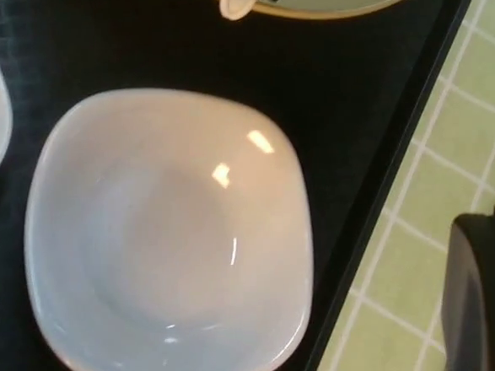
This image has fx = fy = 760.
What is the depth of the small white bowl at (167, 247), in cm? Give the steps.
Physical size ≈ 12.7 cm
Edge pixels: (25, 231), (310, 231)
Size in the image = 310 - 25 = 285 px
Depth = focal length × physical size / size in the image = 760 × 12.7 / 285 = 33.9 cm
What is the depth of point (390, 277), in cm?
39.2
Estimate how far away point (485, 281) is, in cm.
9.6
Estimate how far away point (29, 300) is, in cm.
32.0
